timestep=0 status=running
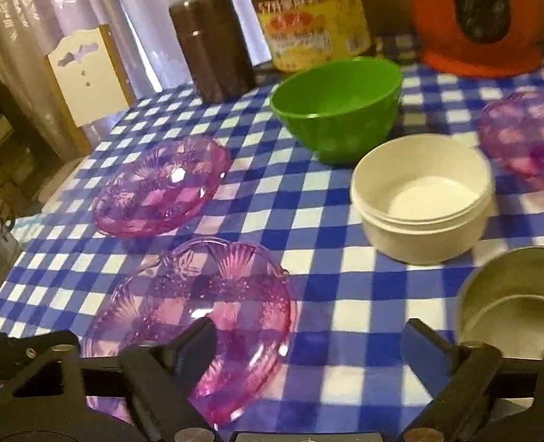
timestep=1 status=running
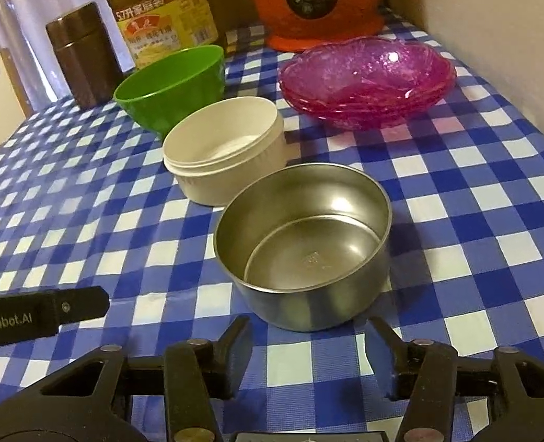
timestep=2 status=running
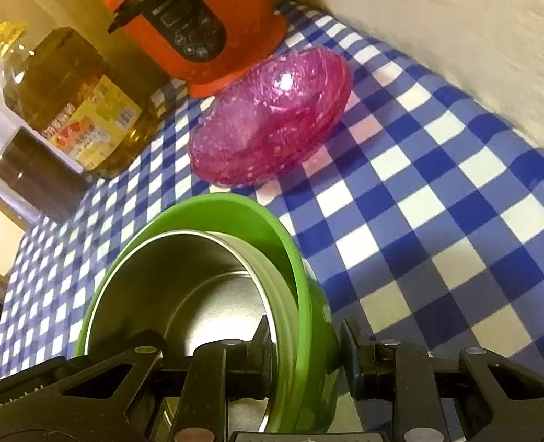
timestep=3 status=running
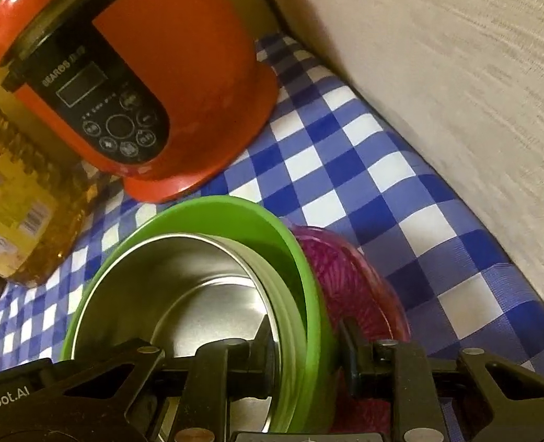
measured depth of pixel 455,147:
19.3 cm
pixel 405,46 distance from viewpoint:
17.8 cm
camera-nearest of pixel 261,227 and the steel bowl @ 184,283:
pixel 261,227
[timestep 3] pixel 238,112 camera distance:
33.9 cm
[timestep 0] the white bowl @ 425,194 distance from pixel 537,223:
10.8 cm
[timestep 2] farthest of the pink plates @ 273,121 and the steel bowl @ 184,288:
the pink plates
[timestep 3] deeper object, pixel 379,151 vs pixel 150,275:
pixel 379,151
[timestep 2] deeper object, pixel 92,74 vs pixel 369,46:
pixel 92,74
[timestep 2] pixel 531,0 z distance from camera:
14.6 cm
